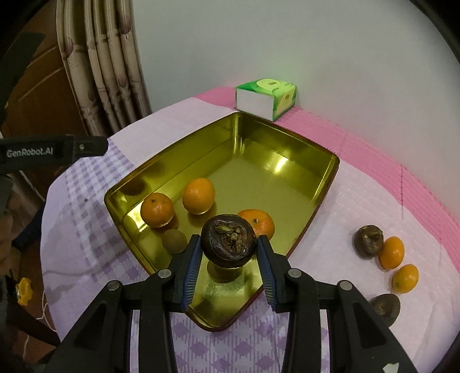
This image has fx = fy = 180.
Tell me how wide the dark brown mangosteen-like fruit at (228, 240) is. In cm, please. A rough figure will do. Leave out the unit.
3
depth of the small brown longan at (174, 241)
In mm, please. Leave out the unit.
165
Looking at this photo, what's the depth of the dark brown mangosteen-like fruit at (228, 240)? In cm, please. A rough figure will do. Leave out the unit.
11
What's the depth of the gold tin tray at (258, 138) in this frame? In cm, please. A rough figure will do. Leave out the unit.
27
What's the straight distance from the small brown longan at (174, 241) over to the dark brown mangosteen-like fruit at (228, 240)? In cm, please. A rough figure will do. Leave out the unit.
8
